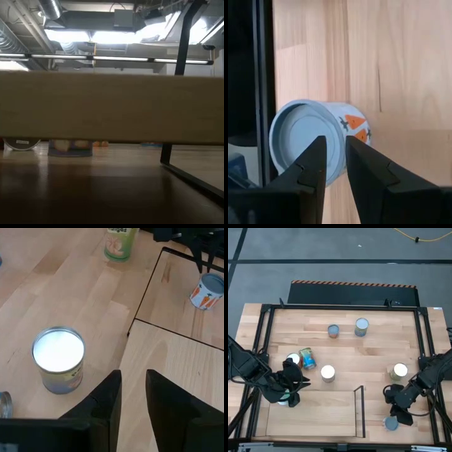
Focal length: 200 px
the carrot-label can seen at (300, 130) observed depth (cm): 14.7
the carrot-label can seen at (300, 130) side-to-side offset (cm; use signs: + is right): -2.5
